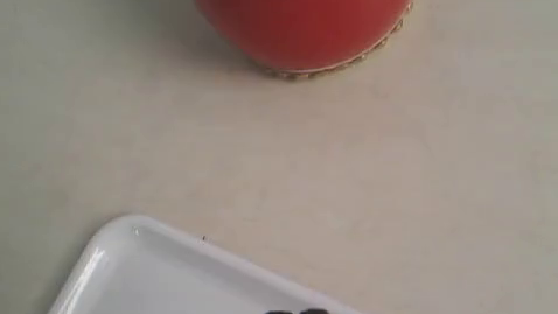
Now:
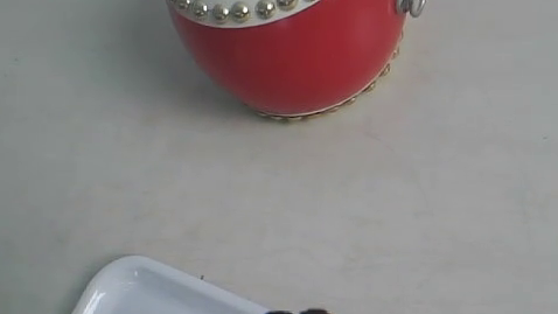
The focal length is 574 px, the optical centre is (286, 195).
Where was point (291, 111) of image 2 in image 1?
[298, 67]
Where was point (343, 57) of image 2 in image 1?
[355, 10]
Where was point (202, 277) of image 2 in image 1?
[204, 238]
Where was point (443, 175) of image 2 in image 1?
[455, 137]
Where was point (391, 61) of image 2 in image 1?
[404, 16]
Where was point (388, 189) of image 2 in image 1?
[397, 151]
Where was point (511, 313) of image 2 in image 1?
[523, 280]
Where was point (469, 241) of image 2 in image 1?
[481, 205]
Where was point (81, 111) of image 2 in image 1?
[80, 65]
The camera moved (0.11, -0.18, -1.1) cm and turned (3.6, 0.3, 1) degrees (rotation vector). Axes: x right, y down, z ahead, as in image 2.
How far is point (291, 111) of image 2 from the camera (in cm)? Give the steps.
Same point in image 1: (298, 67)
Lens distortion: small
Without the rotation = (298, 67) rotated by (-3.6, -0.3, -1) degrees = (293, 104)
Parallax in y = 104 - 111 = -7 px, too small to triangulate
Depth ≈ 34.8 cm
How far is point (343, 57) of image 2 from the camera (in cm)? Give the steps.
Same point in image 1: (355, 10)
Lens distortion: small
Without the rotation = (355, 10) rotated by (-3.6, -0.3, -1) degrees = (348, 48)
Parallax in y = 48 - 57 = -9 px, too small to triangulate
Depth ≈ 31.1 cm
